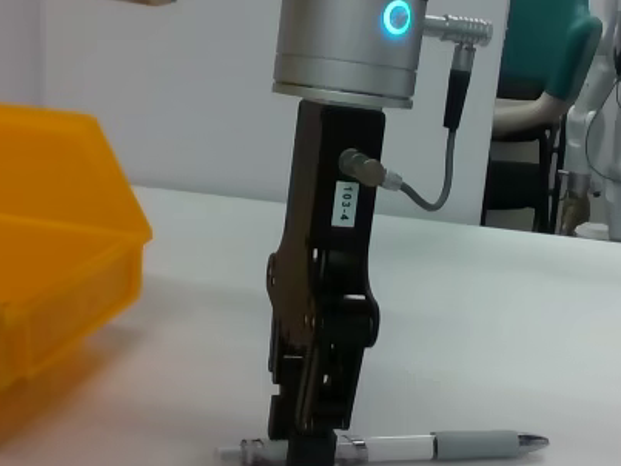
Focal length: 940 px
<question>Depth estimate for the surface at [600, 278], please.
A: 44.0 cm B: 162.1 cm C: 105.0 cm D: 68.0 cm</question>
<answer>D</answer>
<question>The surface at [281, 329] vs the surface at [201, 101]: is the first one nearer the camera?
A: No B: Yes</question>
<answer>B</answer>
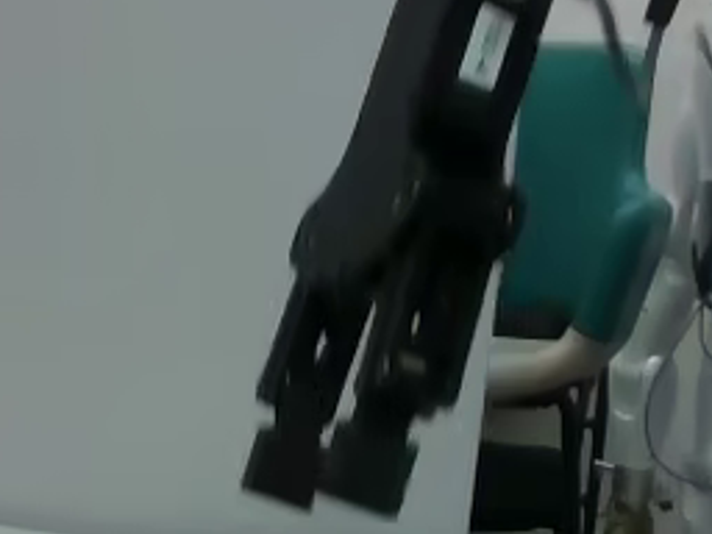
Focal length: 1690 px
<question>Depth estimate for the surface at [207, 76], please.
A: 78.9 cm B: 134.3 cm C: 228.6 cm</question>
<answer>A</answer>
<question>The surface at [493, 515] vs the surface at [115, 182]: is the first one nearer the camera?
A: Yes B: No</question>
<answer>B</answer>
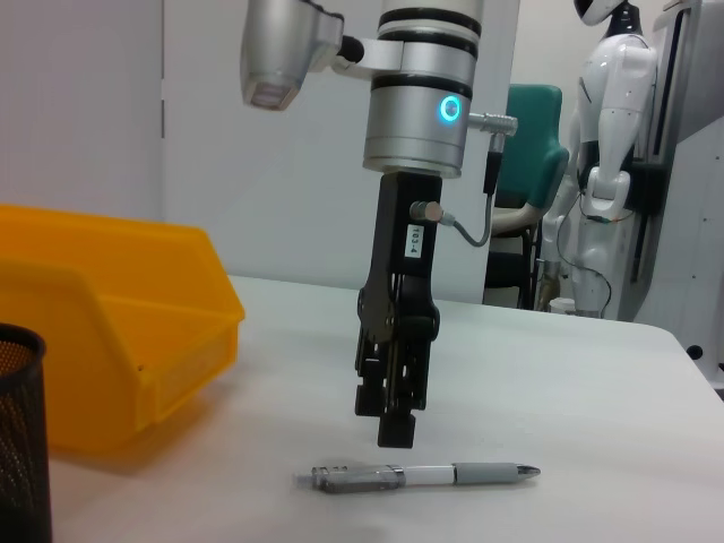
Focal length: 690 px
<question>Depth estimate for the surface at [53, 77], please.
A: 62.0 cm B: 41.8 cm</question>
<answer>A</answer>
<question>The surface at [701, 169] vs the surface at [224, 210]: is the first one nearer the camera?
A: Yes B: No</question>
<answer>B</answer>
